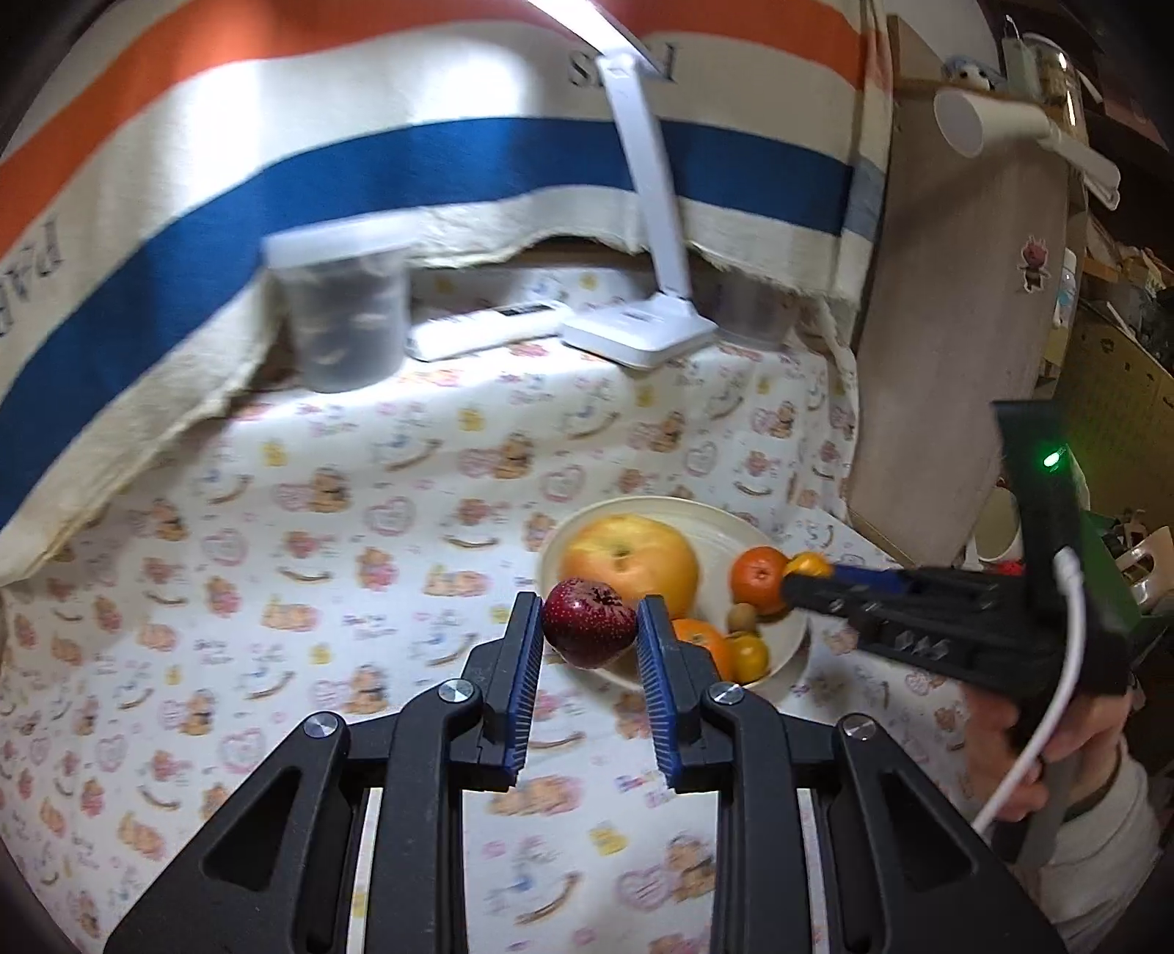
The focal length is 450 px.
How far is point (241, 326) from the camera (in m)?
0.19
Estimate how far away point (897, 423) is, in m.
0.38
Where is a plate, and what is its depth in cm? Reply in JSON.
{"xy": [719, 538], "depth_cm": 37.0}
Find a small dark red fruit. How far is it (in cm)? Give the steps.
Position in the image: (588, 624)
Opposite edges: (553, 588), (619, 654)
Size in pixels = √((619 - 553)² + (654 - 588)²) = 93 px
True size ≈ 2.5 cm
Distance from the camera = focal length × true size / size in pixels = 450 × 2.5 / 93 = 12.1 cm
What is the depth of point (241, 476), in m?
0.23
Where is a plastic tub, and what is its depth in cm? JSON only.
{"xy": [340, 273], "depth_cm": 20.7}
